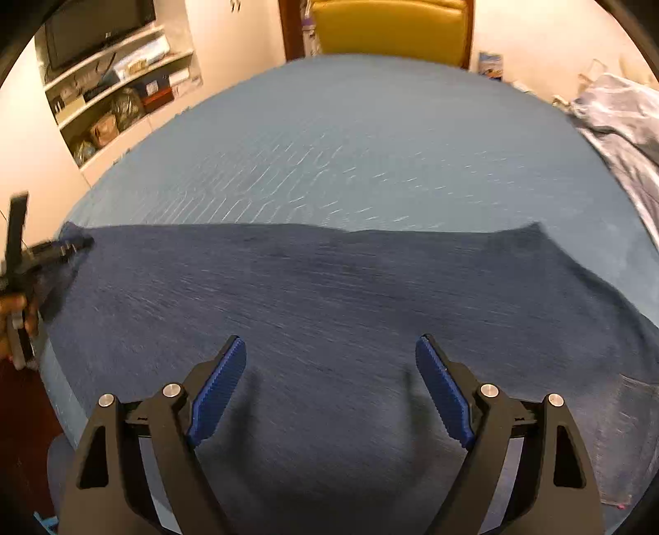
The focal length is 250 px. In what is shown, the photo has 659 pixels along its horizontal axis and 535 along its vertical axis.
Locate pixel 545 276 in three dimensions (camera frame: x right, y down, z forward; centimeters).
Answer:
(17.4, 0.3, 15.3)

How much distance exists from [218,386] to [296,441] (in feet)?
0.210

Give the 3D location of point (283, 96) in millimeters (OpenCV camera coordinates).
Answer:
(-116, -426, 503)

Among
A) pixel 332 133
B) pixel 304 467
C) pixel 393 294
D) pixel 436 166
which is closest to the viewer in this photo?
pixel 304 467

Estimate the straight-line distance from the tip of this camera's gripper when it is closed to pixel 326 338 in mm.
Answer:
21

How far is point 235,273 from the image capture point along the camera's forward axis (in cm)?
18.1

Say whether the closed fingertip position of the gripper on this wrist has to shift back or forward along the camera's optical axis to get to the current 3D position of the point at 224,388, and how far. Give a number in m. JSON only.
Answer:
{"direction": "back", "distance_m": 0.043}

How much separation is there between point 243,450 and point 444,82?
99.3cm

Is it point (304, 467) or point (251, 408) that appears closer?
point (304, 467)

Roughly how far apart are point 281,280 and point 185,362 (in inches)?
3.51

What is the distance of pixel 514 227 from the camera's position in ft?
0.704

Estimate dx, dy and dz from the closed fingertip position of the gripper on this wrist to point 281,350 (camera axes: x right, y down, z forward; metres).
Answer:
(-0.031, 0.010, 0.017)

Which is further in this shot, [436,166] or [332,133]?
[332,133]

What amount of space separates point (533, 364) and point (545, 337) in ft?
0.082

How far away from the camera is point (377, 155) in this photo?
29.7cm

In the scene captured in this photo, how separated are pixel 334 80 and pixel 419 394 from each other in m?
0.778

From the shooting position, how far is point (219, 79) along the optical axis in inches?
53.99

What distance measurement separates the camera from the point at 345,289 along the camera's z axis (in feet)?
0.548

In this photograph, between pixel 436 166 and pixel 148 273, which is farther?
pixel 436 166

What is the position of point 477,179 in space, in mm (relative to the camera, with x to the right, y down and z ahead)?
(183, -117, 266)

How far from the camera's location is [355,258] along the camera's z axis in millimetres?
180

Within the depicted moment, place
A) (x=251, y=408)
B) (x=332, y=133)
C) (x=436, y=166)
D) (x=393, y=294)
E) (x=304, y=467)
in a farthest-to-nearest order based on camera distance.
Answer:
(x=332, y=133)
(x=436, y=166)
(x=393, y=294)
(x=251, y=408)
(x=304, y=467)

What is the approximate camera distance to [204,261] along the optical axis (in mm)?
190

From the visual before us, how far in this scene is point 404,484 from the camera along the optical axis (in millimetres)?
96

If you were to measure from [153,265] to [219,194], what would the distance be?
117 millimetres

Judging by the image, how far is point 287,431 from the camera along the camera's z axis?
11.8 cm

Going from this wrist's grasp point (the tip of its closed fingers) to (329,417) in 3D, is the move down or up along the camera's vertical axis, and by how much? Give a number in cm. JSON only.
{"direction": "down", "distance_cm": 4.2}
